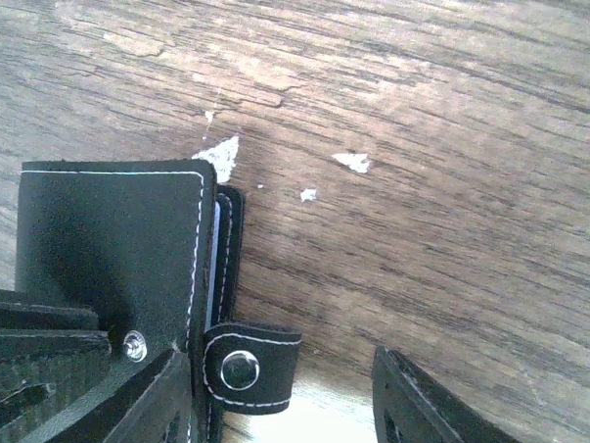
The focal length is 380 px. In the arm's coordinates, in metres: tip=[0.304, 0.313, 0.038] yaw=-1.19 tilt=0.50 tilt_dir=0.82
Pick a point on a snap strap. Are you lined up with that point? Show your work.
Snap strap: at (249, 370)
Spot straight below the gripper: (282, 371)
Gap right in the image ~ -0.008 m
Gap up in the image ~ 0.001 m
Image right, in the arm's axes = (cos(yaw), sin(yaw)) = (cos(-1.19), sin(-1.19)) = (0.372, -0.928)
Image up, in the arm's axes = (-sin(yaw), cos(yaw)) = (0.928, 0.372)
Move = gap right * image right + gap up * image up = -0.008 * (0.372, -0.928) + 0.001 * (0.928, 0.372) = (-0.002, 0.008) m
Target = tip + move = (0.304, 0.313) + (-0.002, 0.008) = (0.302, 0.321) m
Length of the move = sqrt((-0.002)**2 + 0.008**2) = 0.008 m
Lined up (within 0.02 m)? 0.008 < 0.02, so yes
